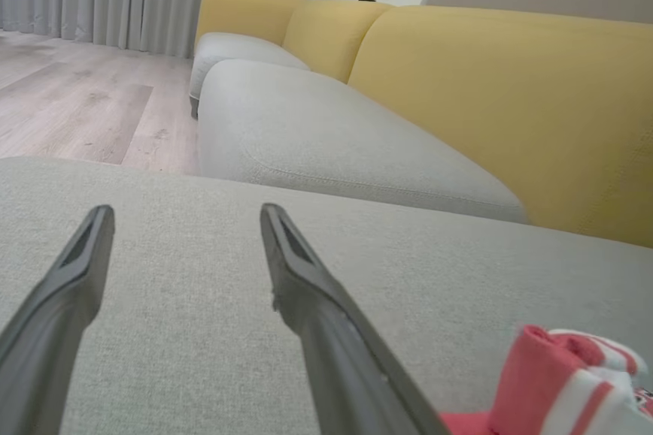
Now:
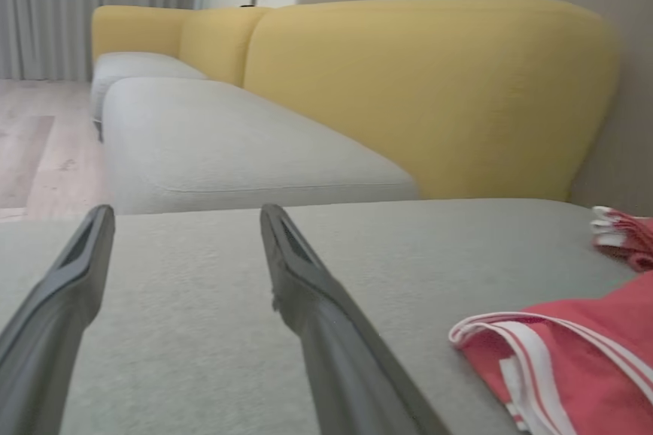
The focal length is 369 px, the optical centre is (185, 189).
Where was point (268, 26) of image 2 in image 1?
[386, 24]
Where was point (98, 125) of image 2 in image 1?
[193, 101]
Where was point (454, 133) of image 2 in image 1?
[579, 164]
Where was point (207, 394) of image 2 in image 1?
hidden
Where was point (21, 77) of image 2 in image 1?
[125, 46]
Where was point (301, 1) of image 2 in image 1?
[428, 2]
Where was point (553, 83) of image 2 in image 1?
out of view
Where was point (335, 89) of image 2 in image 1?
[452, 100]
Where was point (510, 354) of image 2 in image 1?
[598, 356]
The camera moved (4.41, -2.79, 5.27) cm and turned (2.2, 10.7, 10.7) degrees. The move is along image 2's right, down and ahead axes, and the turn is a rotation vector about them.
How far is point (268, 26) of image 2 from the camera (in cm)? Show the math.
Match in image 1: (386, 24)
Lens distortion: small
With the camera's turn undone = (386, 24) rotated by (-2.2, -10.7, -10.7) degrees = (273, 26)
Disparity in x = 273 - 268 = 5 px, too small to triangulate
Estimated depth ≈ 141.6 cm
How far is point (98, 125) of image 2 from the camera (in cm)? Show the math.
Match in image 1: (193, 101)
Lens distortion: small
With the camera's turn undone = (193, 101) rotated by (-2.2, -10.7, -10.7) degrees = (109, 121)
Disparity in x = 109 - 98 = 11 px
Pixels from centre = 109 - 185 = -76 px
Depth = (focal length × move right - pixels from centre × move ahead) / disparity = (369 × 4.41 - (-76) × 5.27) / 11 = (1627.29 - (-400.52)) / 11 = 2027.81 / 11 = 184.3 cm
